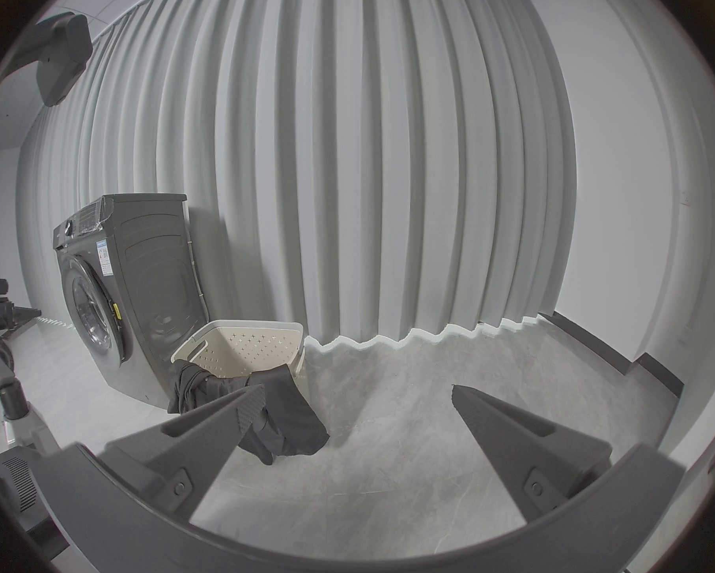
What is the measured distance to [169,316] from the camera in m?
0.61

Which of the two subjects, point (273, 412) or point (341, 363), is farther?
point (341, 363)

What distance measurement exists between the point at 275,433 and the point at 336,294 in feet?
2.34

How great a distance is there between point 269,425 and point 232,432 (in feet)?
1.50

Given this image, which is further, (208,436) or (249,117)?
(249,117)

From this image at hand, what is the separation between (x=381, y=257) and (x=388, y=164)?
44.2 centimetres

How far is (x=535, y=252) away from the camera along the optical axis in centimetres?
100.4

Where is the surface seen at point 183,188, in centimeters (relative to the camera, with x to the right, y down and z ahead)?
(-90.9, -51.5, 80.4)

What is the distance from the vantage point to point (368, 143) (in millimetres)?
785

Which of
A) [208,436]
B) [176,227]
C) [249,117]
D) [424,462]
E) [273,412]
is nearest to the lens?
[208,436]

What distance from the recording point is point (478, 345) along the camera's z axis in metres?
1.05

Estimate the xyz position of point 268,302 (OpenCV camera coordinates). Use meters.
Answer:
(-0.480, 0.088, 1.056)

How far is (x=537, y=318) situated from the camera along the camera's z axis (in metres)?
1.25

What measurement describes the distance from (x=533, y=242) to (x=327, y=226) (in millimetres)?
1202

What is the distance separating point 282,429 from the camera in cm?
41.8

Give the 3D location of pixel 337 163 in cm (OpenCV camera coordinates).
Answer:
(-8.9, -56.7, 85.5)

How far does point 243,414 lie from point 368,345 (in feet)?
3.51

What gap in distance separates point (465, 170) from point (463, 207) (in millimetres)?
192

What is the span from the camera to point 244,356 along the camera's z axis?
2.304ft

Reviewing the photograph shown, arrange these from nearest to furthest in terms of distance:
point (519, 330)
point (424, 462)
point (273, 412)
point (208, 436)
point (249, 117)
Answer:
point (208, 436) → point (273, 412) → point (424, 462) → point (249, 117) → point (519, 330)

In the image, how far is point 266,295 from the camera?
41.00 inches

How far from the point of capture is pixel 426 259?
3.385 ft

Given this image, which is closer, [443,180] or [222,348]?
[222,348]
